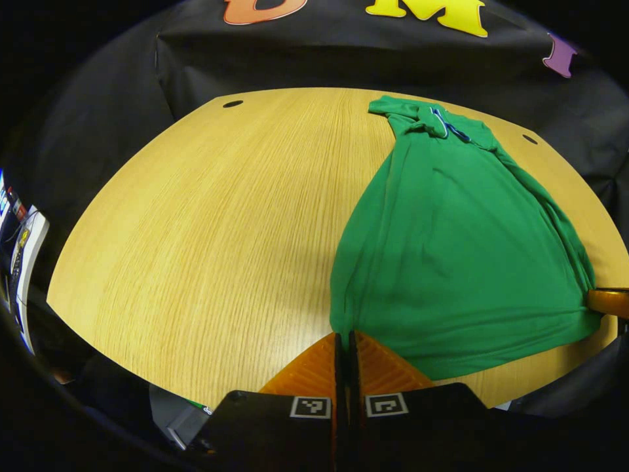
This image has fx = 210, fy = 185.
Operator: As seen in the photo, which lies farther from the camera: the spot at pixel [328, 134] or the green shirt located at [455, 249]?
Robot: the spot at pixel [328, 134]
